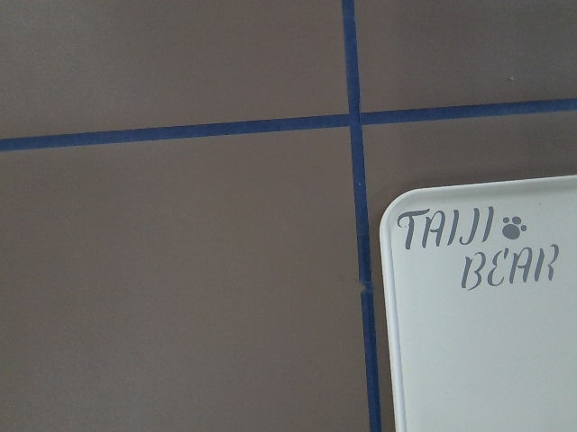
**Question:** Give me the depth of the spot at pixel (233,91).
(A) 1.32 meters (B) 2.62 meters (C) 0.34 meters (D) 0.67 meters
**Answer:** C

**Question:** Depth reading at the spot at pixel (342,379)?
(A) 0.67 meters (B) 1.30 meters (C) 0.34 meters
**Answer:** C

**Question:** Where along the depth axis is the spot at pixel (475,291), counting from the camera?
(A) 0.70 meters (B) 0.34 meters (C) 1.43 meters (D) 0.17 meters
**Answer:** B

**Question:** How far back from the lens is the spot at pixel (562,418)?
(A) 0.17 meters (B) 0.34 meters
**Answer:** B

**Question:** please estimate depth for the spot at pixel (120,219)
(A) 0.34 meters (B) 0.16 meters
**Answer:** A

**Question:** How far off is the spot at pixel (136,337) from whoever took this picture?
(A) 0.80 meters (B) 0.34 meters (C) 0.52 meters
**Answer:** B

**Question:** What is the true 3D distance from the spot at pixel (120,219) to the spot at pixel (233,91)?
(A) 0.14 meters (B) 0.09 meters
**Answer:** A

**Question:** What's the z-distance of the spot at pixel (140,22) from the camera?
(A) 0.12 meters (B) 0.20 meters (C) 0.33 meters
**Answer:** C

